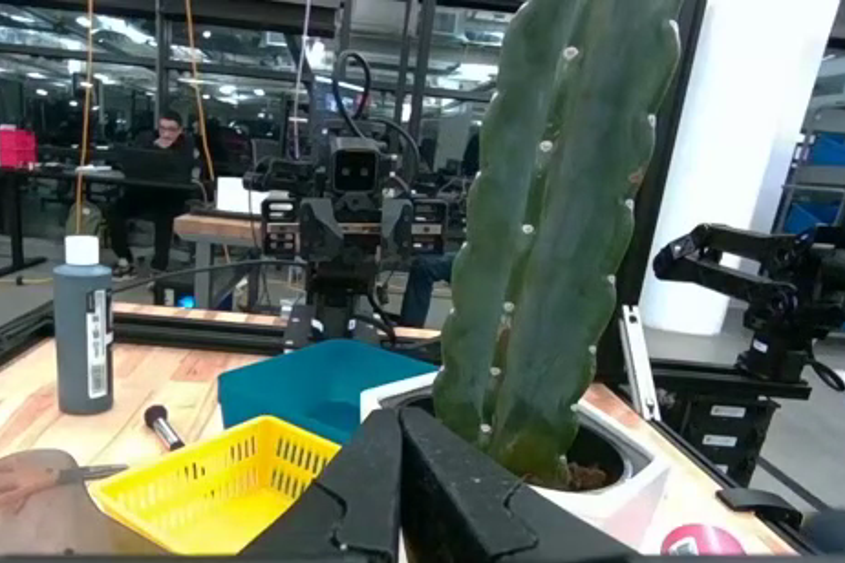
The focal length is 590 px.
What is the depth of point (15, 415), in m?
0.540
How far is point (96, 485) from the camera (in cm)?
34.4
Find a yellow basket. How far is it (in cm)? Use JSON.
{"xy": [202, 499], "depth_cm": 41.0}
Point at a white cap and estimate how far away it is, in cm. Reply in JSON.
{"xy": [83, 249], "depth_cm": 53.4}
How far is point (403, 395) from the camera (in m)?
0.313
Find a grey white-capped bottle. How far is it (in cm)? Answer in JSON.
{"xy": [83, 298], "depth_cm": 53.2}
